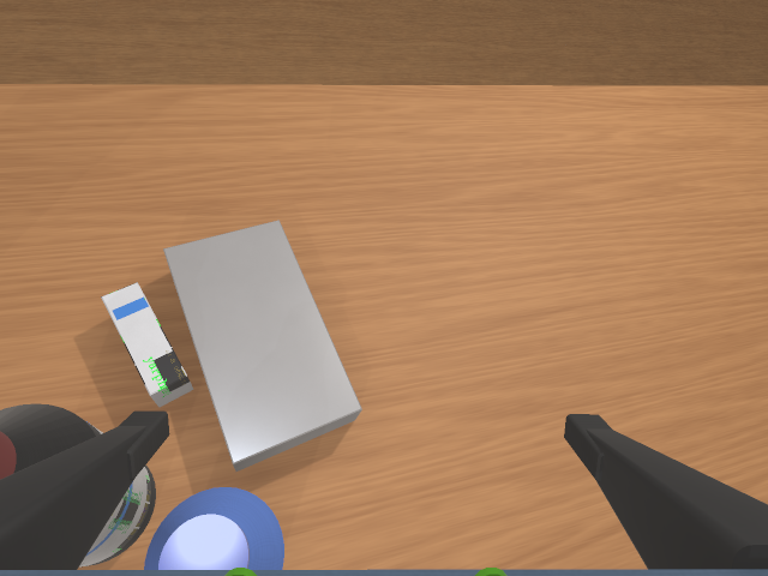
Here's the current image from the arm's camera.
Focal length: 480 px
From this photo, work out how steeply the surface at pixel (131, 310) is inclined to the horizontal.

0°.

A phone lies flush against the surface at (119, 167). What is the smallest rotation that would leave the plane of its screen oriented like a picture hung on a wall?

90°.

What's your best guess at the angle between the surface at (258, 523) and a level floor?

62°.

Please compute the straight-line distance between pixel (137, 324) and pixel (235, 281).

69 millimeters.

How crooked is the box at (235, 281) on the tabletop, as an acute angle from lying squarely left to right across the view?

65°.

